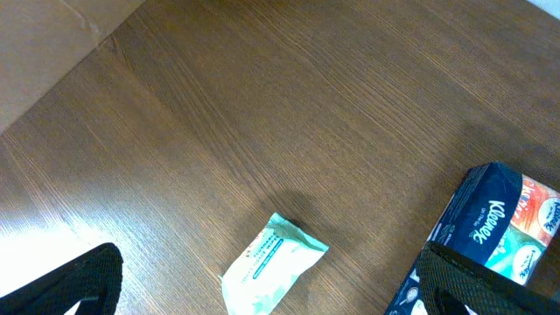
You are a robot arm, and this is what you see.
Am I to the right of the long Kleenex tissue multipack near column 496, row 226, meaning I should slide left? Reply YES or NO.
NO
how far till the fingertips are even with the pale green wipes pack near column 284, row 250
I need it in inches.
Roughly 5.8 in ahead of the tips.
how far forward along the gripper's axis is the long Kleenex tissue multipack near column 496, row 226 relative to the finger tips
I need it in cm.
Looks like 13.4 cm.
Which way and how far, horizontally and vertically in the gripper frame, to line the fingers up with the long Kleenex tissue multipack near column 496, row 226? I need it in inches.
It's 7.8 in to the right and 3.8 in down.
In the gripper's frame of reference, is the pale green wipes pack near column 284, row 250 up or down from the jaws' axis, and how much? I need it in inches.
The TCP, moving up or down in the gripper's frame to center on the pale green wipes pack near column 284, row 250, needs to go 5.5 in down.
